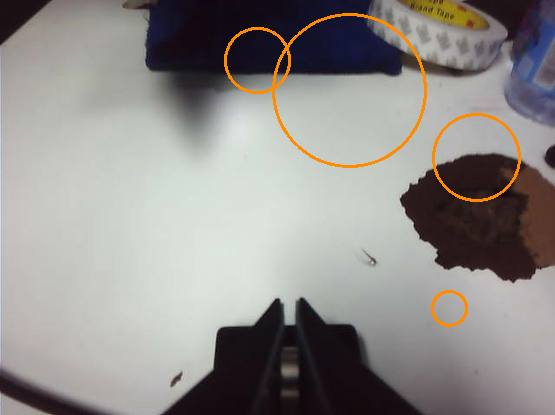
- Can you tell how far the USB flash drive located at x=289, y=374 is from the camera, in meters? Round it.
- The USB flash drive located at x=289, y=374 sits about 0.09 metres away.
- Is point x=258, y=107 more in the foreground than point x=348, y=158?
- no
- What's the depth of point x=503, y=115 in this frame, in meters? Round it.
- Point x=503, y=115 sits about 0.27 metres away.
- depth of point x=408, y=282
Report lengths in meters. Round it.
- 0.18 metres or so.
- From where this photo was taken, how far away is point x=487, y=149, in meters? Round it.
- Around 0.24 metres.
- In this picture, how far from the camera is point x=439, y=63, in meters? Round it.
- It's 0.30 metres away.
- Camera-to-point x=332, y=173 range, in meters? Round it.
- 0.22 metres or so.
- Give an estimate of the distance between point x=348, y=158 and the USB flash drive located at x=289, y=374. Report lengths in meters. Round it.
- Somewhere around 0.17 metres.
